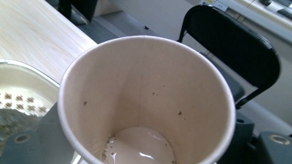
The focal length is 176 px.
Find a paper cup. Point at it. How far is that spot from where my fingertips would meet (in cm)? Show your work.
Where the fingertips would meet: pixel (134, 101), depth ≈ 11.2 cm
Paper cup: pixel (148, 112), depth ≈ 14.8 cm
Forward = object depth - fingertip depth = 14.8 - 11.2 = 3.6 cm
Right of the fingertips ≈ 1.4 cm
Down from the fingertips ≈ 1.1 cm
Total distance = sqrt(forward^2 + right^2 + down^2) = sqrt(3.6^2 + 1.4^2 + 1.1^2) = 4.0 cm
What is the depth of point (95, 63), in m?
0.092
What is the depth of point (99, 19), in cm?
190.3
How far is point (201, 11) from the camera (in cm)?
70.8
